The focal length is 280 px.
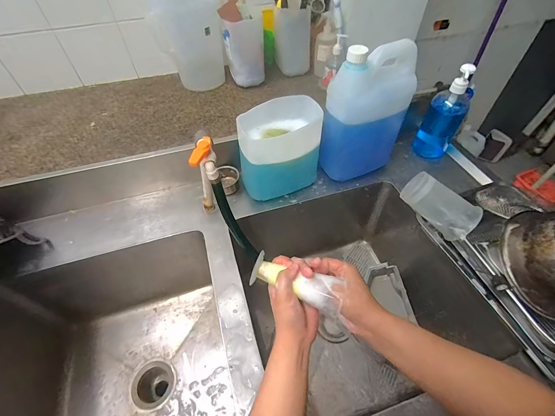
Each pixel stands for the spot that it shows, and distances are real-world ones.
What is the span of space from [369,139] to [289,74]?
1.689 ft

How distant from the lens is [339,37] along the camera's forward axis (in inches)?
36.53

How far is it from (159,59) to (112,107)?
27.0 cm

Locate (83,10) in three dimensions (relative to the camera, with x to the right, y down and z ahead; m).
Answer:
(-0.634, -0.644, 0.926)

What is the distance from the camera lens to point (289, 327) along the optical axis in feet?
1.188

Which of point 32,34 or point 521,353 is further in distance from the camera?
point 32,34

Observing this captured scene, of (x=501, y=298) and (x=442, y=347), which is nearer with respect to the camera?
(x=442, y=347)

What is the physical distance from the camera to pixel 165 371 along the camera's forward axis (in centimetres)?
76.8

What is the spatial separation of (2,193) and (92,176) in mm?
183

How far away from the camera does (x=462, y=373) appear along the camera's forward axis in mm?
321

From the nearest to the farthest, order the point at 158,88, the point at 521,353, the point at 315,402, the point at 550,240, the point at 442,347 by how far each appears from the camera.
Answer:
the point at 442,347 < the point at 550,240 < the point at 521,353 < the point at 315,402 < the point at 158,88

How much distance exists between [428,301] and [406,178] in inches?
13.31

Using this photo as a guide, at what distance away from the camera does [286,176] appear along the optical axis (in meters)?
0.692

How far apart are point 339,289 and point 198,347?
1.966 feet

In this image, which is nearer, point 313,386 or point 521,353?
point 521,353

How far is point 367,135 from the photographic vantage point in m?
0.724

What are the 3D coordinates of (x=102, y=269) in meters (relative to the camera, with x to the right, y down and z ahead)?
(-0.491, 0.174, 0.795)

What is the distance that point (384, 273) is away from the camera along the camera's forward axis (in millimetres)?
839

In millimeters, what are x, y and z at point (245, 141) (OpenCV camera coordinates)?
(-71, -146, 620)

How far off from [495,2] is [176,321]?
5.769 feet

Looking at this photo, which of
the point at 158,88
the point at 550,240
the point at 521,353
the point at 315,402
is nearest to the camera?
the point at 550,240

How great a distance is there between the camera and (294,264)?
38.1 cm

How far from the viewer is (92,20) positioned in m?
0.949
